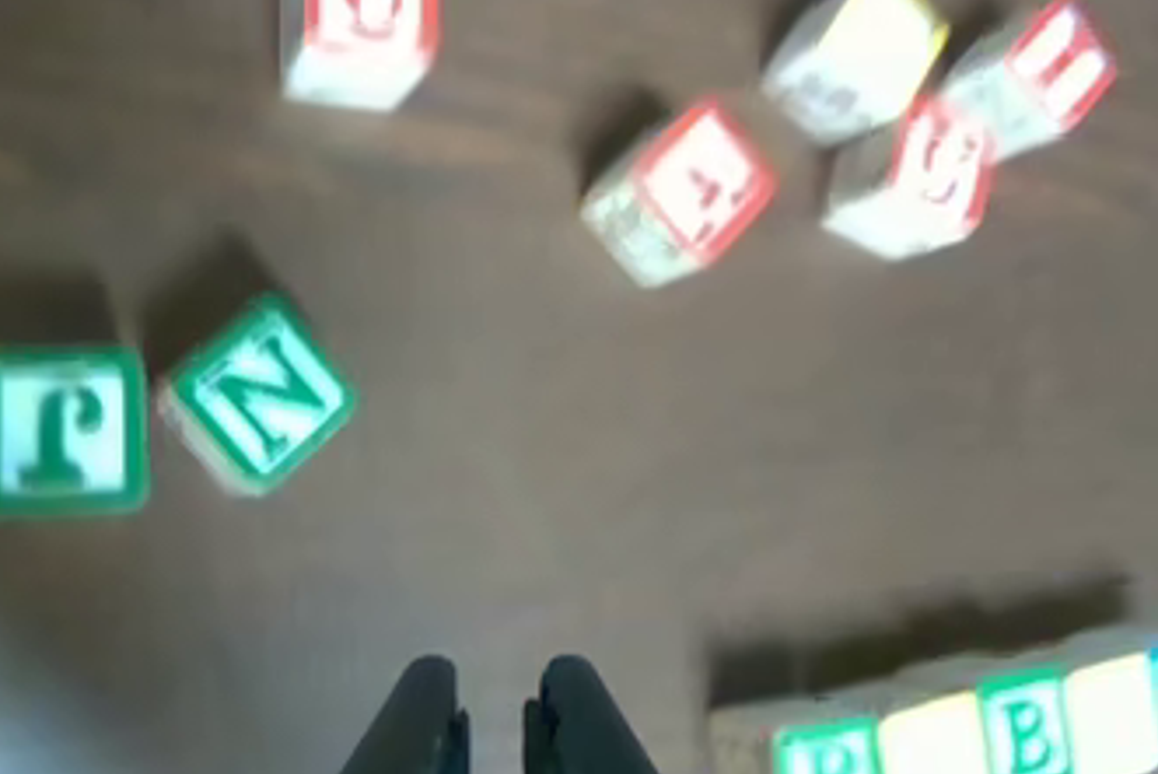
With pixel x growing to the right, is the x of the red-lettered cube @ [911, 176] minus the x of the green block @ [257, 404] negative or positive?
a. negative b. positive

b

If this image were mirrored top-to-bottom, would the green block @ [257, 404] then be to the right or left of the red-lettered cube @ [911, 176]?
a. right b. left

b

